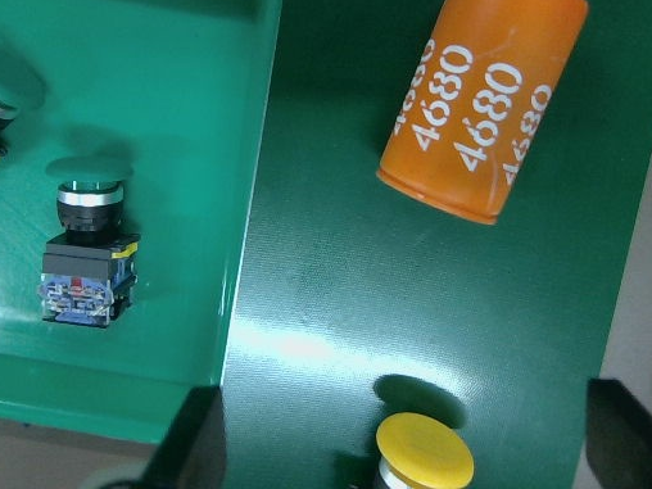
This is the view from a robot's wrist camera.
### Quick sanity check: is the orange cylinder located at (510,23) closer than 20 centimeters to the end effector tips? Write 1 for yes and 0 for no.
1

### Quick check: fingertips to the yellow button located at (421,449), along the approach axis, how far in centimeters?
The yellow button located at (421,449) lies ahead of the gripper tips, along the gripper axis, by 6.1 centimeters.

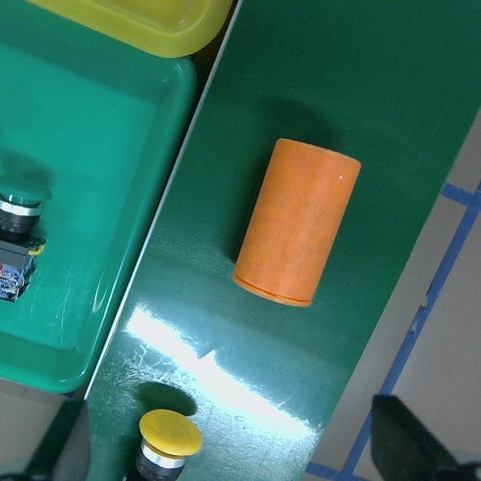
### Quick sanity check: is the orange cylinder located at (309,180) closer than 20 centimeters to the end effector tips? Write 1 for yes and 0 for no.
1

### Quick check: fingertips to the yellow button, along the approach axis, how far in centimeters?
The yellow button lies ahead of the gripper tips, along the gripper axis, by 11.2 centimeters.

